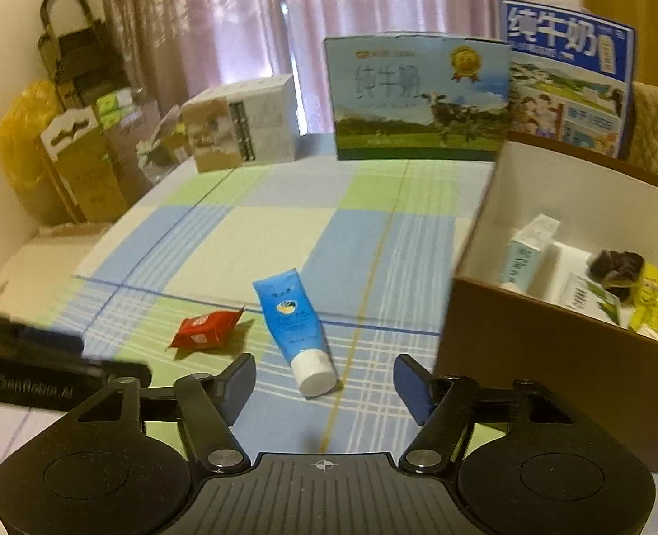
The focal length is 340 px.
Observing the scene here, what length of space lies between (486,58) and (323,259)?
14.93 inches

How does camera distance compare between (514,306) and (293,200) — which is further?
(293,200)

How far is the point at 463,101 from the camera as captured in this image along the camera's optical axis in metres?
0.437

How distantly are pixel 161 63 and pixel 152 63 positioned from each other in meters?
0.071

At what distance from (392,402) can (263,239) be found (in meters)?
0.242

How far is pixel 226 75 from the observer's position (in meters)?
1.378

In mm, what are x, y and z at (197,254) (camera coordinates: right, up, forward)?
(-156, 16, 384)

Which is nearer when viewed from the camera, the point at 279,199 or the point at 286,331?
the point at 286,331

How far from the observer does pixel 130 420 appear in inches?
2.43

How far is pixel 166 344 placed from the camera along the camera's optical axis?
11.17 inches

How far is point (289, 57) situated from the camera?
1.266 m

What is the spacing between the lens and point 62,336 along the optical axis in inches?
7.28

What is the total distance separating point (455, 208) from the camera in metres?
0.399

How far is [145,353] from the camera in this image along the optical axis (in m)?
0.276

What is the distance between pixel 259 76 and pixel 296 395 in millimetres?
1520

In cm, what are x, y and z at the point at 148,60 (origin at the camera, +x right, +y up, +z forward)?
(-95.4, 111.5, 137.2)

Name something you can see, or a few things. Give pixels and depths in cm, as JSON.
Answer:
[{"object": "open brown cardboard box", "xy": [528, 324], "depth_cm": 13.1}]
